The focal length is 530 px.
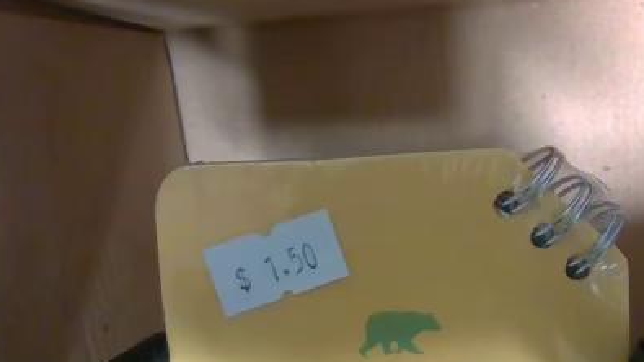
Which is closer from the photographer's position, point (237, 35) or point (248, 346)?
point (248, 346)

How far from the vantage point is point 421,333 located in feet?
0.287

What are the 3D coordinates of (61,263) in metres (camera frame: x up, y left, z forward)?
(-0.016, 0.050, 0.110)

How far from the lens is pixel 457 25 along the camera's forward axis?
0.164 m

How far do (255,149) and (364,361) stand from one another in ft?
0.335

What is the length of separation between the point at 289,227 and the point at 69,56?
0.065 metres

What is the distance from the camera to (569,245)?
0.085m

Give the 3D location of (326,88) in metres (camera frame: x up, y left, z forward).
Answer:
(0.030, -0.002, 0.171)

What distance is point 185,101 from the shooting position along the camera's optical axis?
17.6 cm

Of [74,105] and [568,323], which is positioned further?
[74,105]

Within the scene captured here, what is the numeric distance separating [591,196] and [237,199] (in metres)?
0.060

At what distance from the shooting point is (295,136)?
0.176 metres

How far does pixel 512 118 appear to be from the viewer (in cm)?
16.8

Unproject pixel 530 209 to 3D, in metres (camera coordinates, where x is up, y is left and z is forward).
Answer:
(-0.005, -0.035, 0.086)

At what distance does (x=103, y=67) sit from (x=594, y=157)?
0.149m

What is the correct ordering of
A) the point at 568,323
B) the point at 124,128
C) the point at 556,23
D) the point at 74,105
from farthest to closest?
1. the point at 556,23
2. the point at 124,128
3. the point at 74,105
4. the point at 568,323

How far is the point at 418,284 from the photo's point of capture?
0.285ft

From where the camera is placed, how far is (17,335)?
97mm

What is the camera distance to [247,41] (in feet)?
0.559

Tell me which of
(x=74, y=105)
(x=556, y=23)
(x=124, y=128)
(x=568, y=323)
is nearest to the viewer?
(x=568, y=323)

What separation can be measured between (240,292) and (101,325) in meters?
0.049

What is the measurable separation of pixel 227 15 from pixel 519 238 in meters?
0.102

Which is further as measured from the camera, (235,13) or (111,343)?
(235,13)
